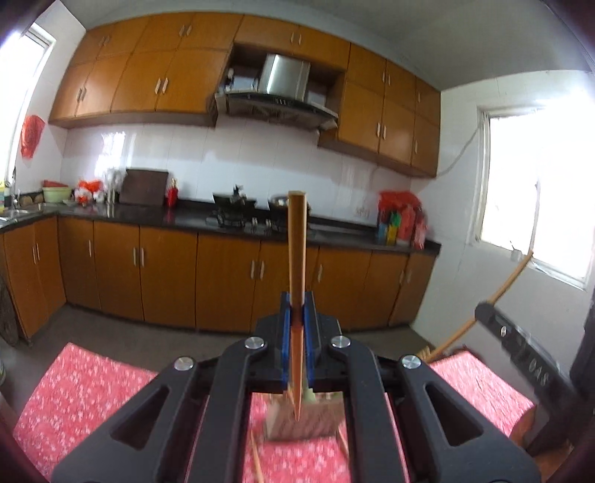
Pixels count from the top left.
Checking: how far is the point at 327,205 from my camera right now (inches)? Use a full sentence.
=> The distance from the camera to the point at 327,205 is 78.6 in.
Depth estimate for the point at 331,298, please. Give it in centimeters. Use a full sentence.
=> Looking through the camera, the point at 331,298 is about 157.0 cm away.
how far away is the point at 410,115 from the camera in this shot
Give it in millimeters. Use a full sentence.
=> From the viewpoint of this photo, the point at 410,115 is 1621 mm away.
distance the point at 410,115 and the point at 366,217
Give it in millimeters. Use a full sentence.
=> The vector from the point at 410,115 to the point at 366,217 has a length of 1074 mm.
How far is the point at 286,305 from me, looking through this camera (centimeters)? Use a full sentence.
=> From the viewpoint of this photo, the point at 286,305 is 10.5 cm away.
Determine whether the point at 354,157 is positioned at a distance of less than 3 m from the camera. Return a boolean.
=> true
